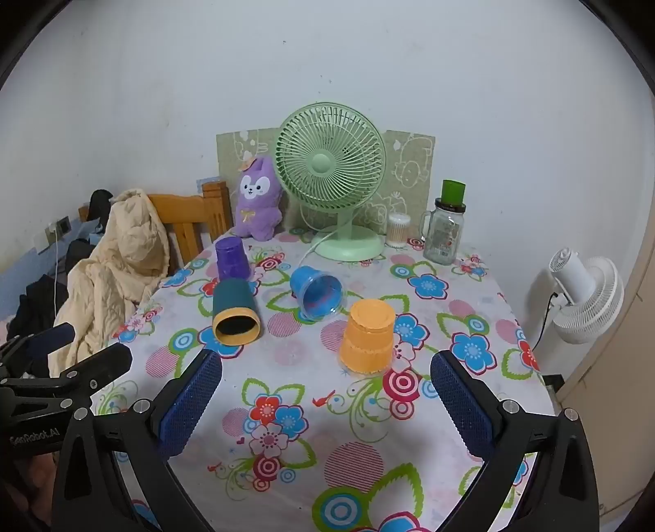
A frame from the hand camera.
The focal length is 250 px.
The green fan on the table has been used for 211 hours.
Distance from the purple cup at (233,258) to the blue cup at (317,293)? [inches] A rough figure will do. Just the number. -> 7
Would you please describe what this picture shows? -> Two open black gripper arms with blue pads face a table with a floral cloth, on which there are several colourful cups, a green fan, a purple plush toy and a clear jar with a green lid, with a white fan off to the right.
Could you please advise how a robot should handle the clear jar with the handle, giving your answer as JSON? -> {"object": "clear jar with handle", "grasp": "around the body or by the handle", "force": "gentle but firm", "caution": "keep it upright and avoid knocking it, as it may be breakable"}
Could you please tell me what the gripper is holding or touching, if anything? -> The gripper is open and isn't holding anything.
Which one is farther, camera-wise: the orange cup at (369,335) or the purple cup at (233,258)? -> purple cup
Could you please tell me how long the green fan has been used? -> 211 hours
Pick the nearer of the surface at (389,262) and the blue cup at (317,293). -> blue cup at (317,293)
